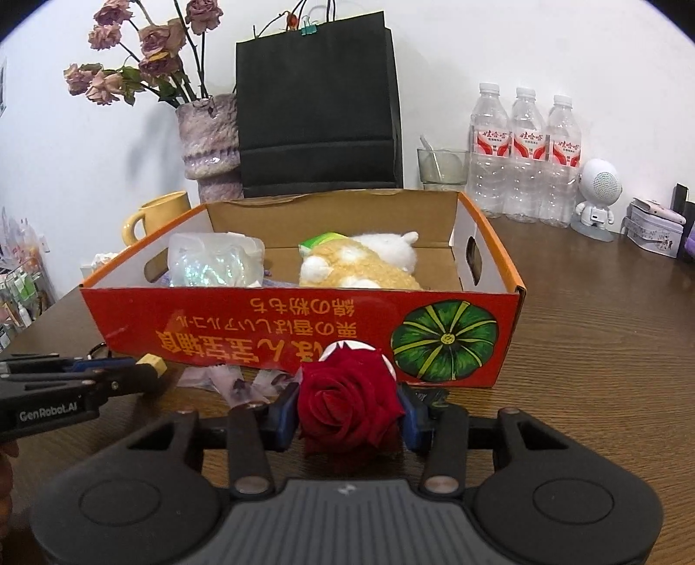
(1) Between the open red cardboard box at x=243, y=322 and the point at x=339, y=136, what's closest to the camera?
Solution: open red cardboard box at x=243, y=322
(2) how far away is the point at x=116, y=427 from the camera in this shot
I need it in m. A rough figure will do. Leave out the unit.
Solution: 0.17
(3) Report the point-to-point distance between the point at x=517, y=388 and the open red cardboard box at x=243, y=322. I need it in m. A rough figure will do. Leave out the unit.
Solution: 0.18
